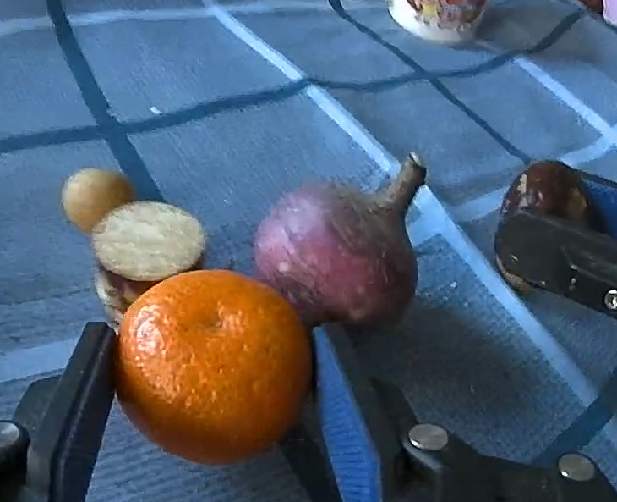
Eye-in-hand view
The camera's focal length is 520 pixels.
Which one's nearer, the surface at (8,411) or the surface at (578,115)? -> the surface at (8,411)
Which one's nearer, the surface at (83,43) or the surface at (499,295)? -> the surface at (499,295)
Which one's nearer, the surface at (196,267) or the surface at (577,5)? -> the surface at (196,267)
